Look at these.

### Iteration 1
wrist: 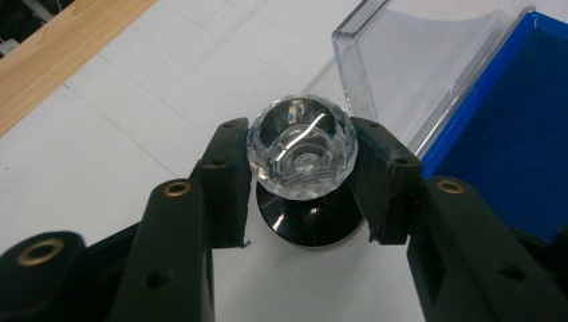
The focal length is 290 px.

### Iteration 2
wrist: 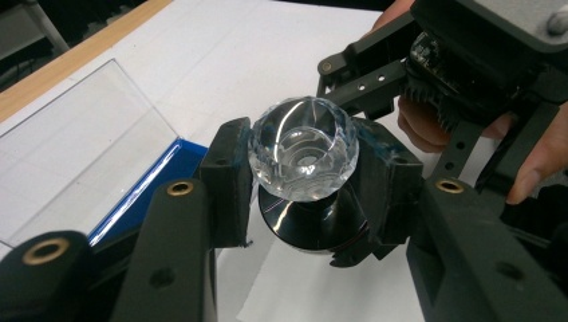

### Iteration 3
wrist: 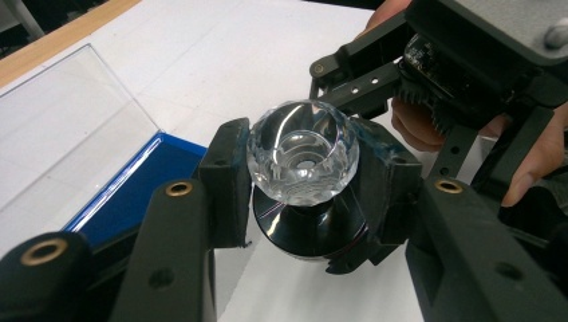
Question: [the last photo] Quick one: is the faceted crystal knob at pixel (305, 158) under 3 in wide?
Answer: Yes.

